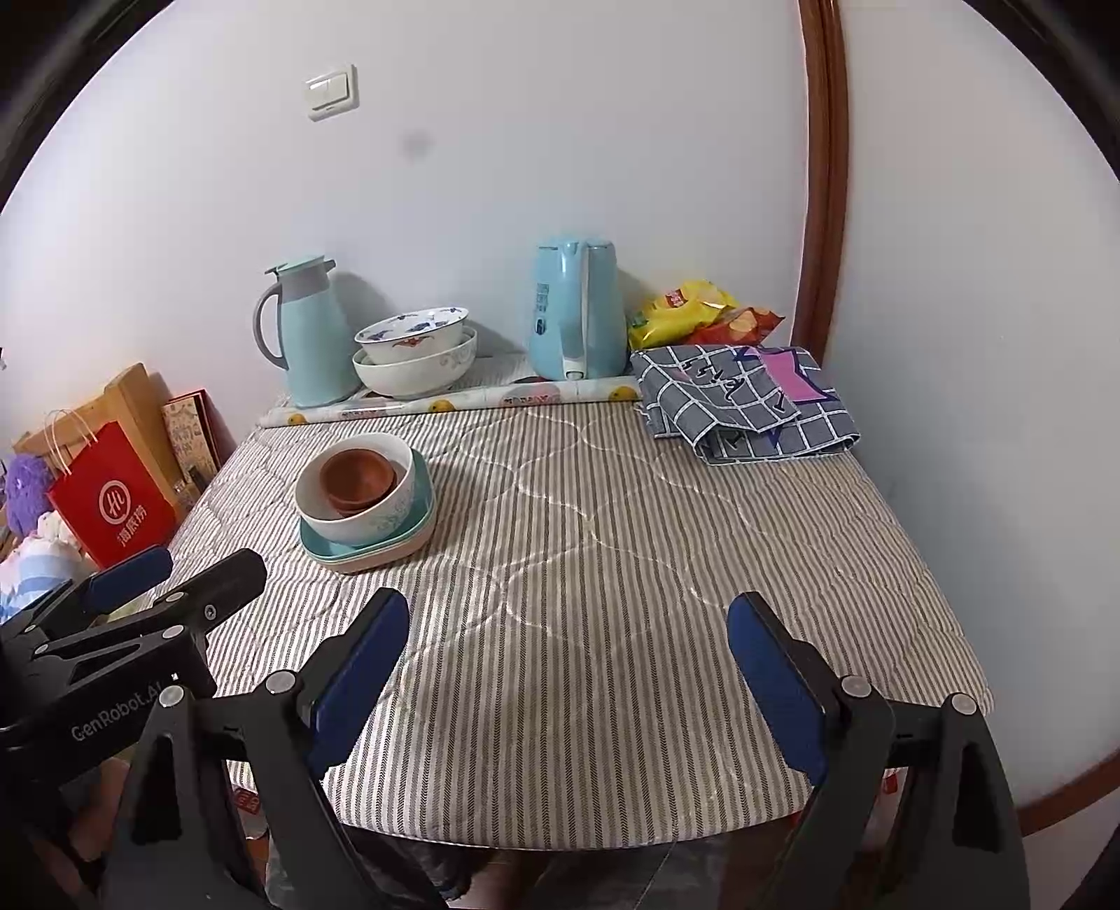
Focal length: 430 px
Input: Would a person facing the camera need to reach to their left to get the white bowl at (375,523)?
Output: no
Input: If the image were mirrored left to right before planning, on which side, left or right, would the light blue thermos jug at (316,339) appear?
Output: right
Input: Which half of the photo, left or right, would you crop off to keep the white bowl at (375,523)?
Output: right
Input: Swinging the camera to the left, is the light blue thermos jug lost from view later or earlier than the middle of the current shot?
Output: later
